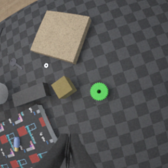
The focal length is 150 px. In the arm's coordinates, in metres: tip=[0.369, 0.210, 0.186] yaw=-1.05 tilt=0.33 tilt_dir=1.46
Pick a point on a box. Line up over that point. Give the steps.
Box: at (61, 36)
Where the gripper would land: (97, 117)
Gap right in the picture ≈ -0.079 m
Gap up in the picture ≈ 0.204 m
Picture right, in the arm's axes = (cos(yaw), sin(yaw)) = (cos(-1.05), sin(-1.05)) = (0.498, -0.867)
Picture up, in the arm's axes = (-sin(yaw), cos(yaw)) = (0.867, 0.498)
Move = gap right · picture right + gap up · picture up = -0.079 · (0.498, -0.867) + 0.204 · (0.867, 0.498) = (0.138, 0.170) m
Goal = tip + move = (0.369, 0.210) + (0.138, 0.170) = (0.507, 0.380) m
Distance to move = √(0.138² + 0.170²) = 0.219 m
Lined up before moving (within 0.02 m)? 0.219 ≥ 0.02, so no
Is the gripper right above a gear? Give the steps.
Gear: at (96, 89)
Where the gripper would land: (97, 117)
Gap right in the picture ≈ 0.003 m
Gap up in the picture ≈ 0.066 m
Picture right, in the arm's axes = (cos(yaw), sin(yaw)) = (cos(-1.05), sin(-1.05)) = (0.498, -0.867)
Picture up, in the arm's axes = (-sin(yaw), cos(yaw)) = (0.867, 0.498)
Move = gap right · picture right + gap up · picture up = 0.003 · (0.498, -0.867) + 0.066 · (0.867, 0.498) = (0.059, 0.030) m
Goal = tip + move = (0.369, 0.210) + (0.059, 0.030) = (0.428, 0.240) m
Distance to move = √(0.059² + 0.030²) = 0.066 m
Lined up (within 0.02 m)? 0.066 ≥ 0.02, so no
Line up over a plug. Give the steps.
Plug: at (16, 143)
Where the gripper would land: (97, 117)
Gap right in the picture ≈ -0.203 m
Gap up in the picture ≈ -0.073 m
Picture right, in the arm's axes = (cos(yaw), sin(yaw)) = (cos(-1.05), sin(-1.05)) = (0.498, -0.867)
Picture up, in the arm's axes = (-sin(yaw), cos(yaw)) = (0.867, 0.498)
Move = gap right · picture right + gap up · picture up = -0.203 · (0.498, -0.867) + (-0.073) · (0.867, 0.498) = (-0.164, 0.140) m
Goal = tip + move = (0.369, 0.210) + (-0.164, 0.140) = (0.205, 0.350) m
Distance to move = √((-0.164)² + 0.140²) = 0.216 m
Lined up before moving (within 0.02 m)? 0.216 ≥ 0.02, so no
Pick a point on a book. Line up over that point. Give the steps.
Book: at (30, 138)
Where the gripper would land: (97, 117)
Gap right in the picture ≈ -0.168 m
Gap up in the picture ≈ -0.055 m
Picture right, in the arm's axes = (cos(yaw), sin(yaw)) = (cos(-1.05), sin(-1.05)) = (0.498, -0.867)
Picture up, in the arm's axes = (-sin(yaw), cos(yaw)) = (0.867, 0.498)
Move = gap right · picture right + gap up · picture up = -0.168 · (0.498, -0.867) + (-0.055) · (0.867, 0.498) = (-0.131, 0.118) m
Goal = tip + move = (0.369, 0.210) + (-0.131, 0.118) = (0.238, 0.328) m
Distance to move = √((-0.131)² + 0.118²) = 0.176 m
Lined up before moving (within 0.02 m)? 0.176 ≥ 0.02, so no
